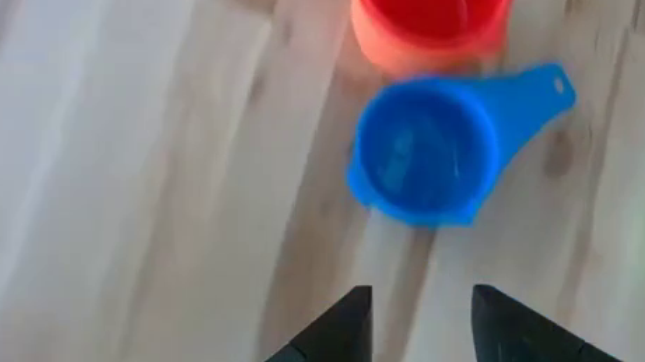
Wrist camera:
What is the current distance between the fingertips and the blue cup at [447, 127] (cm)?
17.7
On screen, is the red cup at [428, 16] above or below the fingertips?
Above.
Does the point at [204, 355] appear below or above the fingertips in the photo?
Below.
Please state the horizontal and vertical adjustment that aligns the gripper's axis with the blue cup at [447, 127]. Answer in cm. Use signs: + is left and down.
-2.5, -2.0
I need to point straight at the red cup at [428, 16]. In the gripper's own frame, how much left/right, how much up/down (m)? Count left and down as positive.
-0.015, -0.084
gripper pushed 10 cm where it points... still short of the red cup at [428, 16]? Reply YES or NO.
YES.
